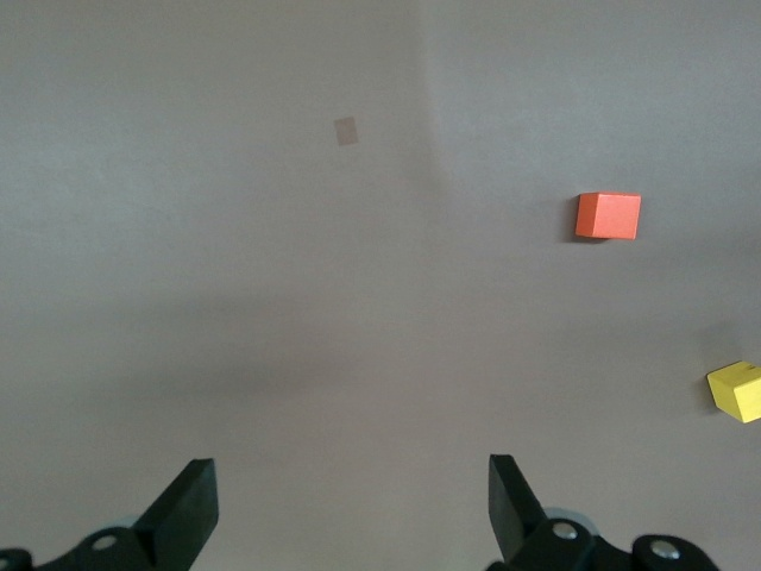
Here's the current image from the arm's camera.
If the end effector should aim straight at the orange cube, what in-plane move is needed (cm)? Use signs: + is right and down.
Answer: 25.3, -11.4
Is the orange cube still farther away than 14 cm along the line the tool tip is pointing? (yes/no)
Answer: Yes.
